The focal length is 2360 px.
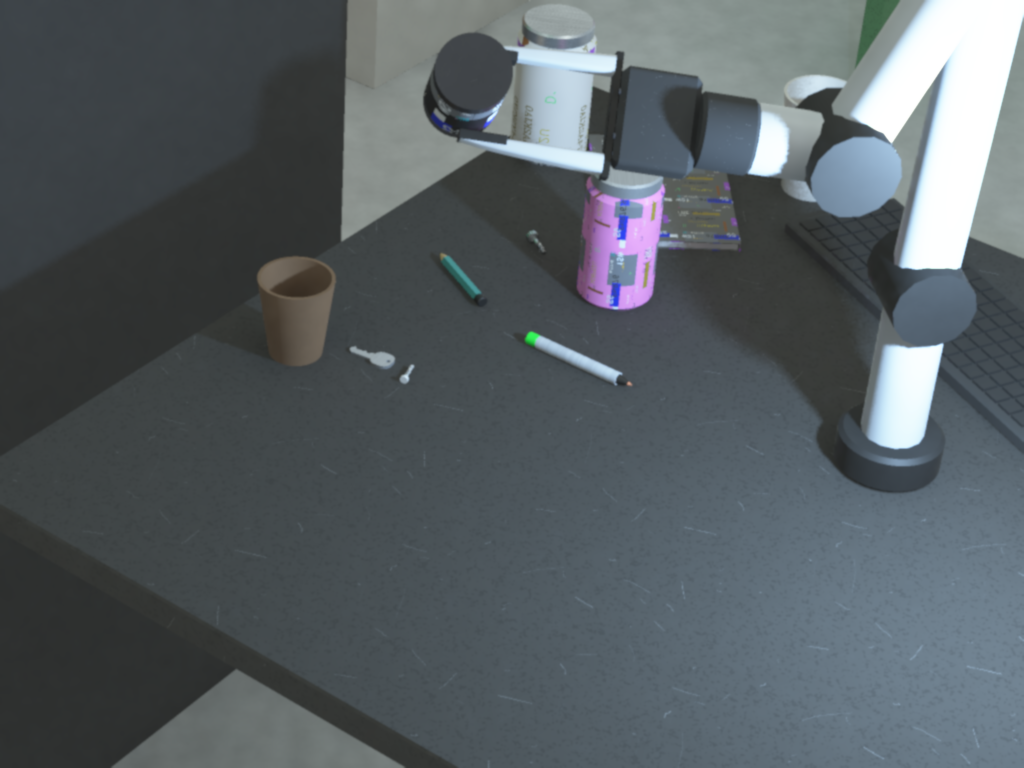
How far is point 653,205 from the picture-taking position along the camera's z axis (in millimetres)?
2127

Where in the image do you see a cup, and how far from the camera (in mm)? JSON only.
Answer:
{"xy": [296, 308], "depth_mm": 2038}

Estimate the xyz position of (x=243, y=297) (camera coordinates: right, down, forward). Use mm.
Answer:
(-317, -102, 2782)

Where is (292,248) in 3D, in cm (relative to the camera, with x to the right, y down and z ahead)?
(-26.3, -16.3, 282.7)

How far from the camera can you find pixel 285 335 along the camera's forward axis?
206.1cm

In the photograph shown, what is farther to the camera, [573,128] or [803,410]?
[573,128]

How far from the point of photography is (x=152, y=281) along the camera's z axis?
2622 mm

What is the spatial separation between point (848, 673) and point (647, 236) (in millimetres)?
510

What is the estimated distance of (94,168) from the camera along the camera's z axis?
246.1cm

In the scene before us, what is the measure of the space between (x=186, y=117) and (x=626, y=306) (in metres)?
0.631

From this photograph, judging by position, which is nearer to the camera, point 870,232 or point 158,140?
point 870,232

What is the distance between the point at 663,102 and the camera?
69.00 inches

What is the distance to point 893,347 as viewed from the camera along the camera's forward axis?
193.3cm

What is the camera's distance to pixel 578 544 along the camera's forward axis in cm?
190.9

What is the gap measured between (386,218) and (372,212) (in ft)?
5.818

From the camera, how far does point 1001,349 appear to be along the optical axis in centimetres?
214.9

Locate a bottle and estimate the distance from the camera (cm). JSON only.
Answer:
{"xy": [467, 83], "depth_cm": 167.6}

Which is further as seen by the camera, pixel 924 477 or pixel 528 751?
pixel 924 477

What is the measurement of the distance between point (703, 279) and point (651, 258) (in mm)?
95
